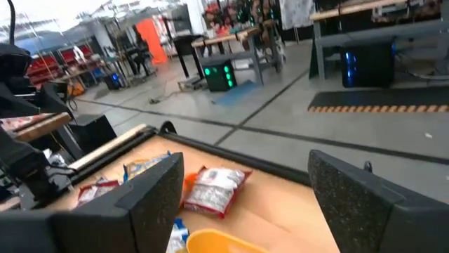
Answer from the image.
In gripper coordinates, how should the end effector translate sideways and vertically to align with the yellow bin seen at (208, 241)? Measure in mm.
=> left 31 mm / down 187 mm
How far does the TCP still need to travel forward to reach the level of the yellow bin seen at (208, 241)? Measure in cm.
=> around 12.7 cm
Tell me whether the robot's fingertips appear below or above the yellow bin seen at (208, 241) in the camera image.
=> above
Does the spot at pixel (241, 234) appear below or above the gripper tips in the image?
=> below
